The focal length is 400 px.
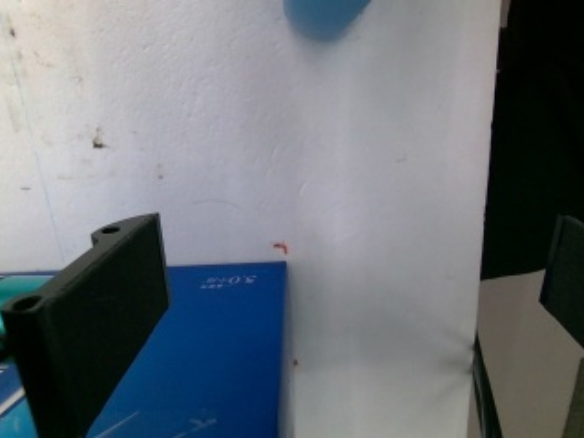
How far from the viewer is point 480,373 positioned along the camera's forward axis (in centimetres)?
30.7

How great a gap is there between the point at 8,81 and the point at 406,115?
248mm

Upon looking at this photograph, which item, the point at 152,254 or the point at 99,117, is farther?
the point at 99,117

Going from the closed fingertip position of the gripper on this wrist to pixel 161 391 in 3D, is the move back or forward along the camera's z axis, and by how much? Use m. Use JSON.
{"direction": "forward", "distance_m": 0.049}

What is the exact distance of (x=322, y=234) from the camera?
27.8cm

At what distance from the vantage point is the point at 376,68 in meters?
0.25

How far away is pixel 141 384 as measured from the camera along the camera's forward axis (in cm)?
16.6

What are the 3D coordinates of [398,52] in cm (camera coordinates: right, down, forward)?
(6.7, -10.5, 24.4)

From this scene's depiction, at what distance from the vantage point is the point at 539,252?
363 millimetres

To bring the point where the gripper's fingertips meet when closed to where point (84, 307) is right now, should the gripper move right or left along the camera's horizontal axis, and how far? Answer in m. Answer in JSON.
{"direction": "left", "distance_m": 0.052}

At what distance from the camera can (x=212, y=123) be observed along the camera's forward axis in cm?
25.8

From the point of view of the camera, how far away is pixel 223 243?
0.920ft

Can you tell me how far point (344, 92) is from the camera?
0.824ft

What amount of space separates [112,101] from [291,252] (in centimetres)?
15.1

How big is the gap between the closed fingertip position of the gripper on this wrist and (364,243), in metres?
0.17

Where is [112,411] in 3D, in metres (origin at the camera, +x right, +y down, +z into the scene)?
(-0.067, 0.072, 0.152)

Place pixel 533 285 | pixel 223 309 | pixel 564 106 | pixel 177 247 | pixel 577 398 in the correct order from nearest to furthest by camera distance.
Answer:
pixel 223 309 < pixel 177 247 < pixel 564 106 < pixel 533 285 < pixel 577 398

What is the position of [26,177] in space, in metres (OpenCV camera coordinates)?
(-0.173, -0.027, 0.269)

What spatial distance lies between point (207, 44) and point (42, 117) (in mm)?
113

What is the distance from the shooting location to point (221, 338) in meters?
0.20

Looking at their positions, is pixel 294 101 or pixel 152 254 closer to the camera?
pixel 152 254

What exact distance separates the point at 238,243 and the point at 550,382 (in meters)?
1.22

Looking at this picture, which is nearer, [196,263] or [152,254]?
[152,254]

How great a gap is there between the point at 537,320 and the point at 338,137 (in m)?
1.06

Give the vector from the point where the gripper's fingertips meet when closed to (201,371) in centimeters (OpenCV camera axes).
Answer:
(-5.6, 5.8, 5.9)

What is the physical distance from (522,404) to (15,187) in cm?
133.4

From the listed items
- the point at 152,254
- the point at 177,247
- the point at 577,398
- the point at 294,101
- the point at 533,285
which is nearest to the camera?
the point at 152,254
